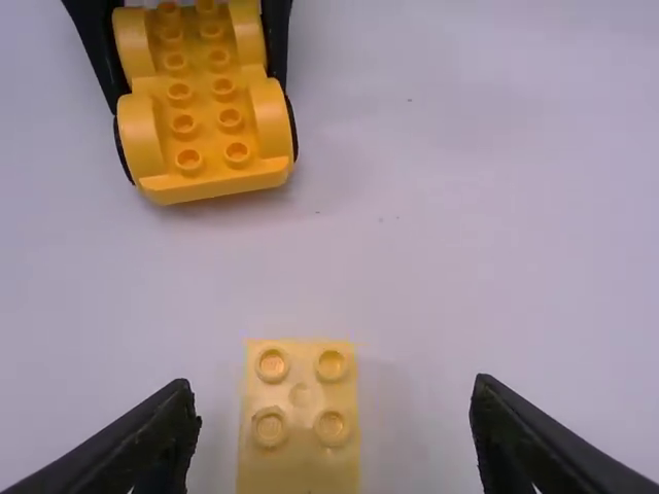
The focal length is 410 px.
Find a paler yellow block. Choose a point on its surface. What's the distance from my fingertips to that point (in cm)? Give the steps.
Where the fingertips would meet: pixel (333, 399), depth ≈ 9.5 cm
Paler yellow block: pixel (299, 448), depth ≈ 10.2 cm
Ahead = object depth - fingertip depth = 10.2 - 9.5 = 0.7 cm
Right of the fingertips ≈ -0.9 cm
Down from the fingertips ≈ 1.5 cm
Distance = √(ahead² + right² + down²) = √(0.7² + (-0.9)² + 1.5²) = 1.9 cm
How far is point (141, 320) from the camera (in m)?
0.134
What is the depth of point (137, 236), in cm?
14.9
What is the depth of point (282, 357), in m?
0.111
